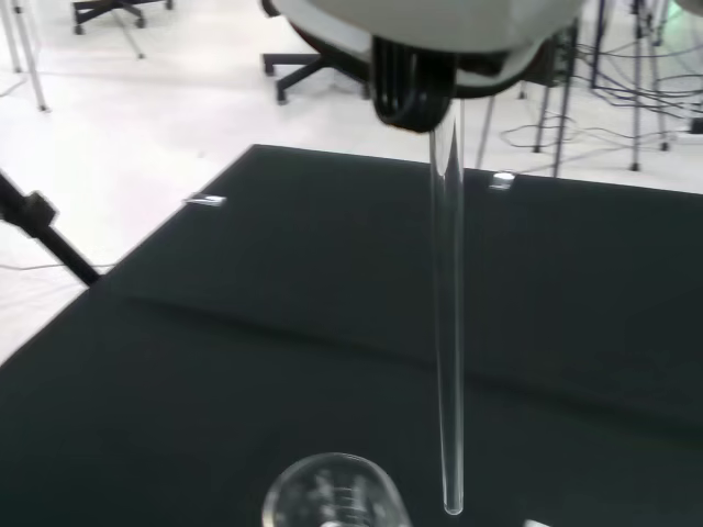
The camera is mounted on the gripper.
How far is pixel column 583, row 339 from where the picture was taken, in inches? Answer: Looks like 21.9 in.
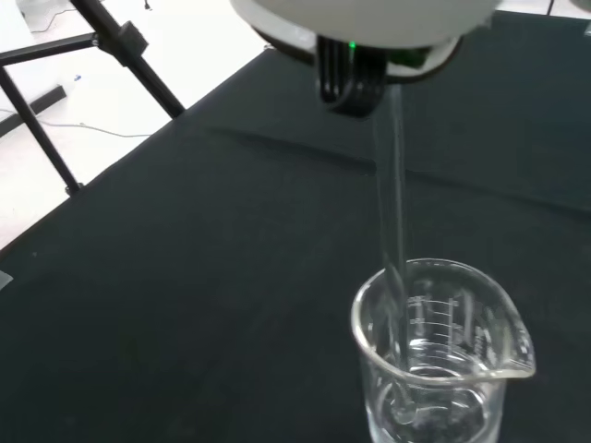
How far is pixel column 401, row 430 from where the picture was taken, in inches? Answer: Looks like 10.2 in.
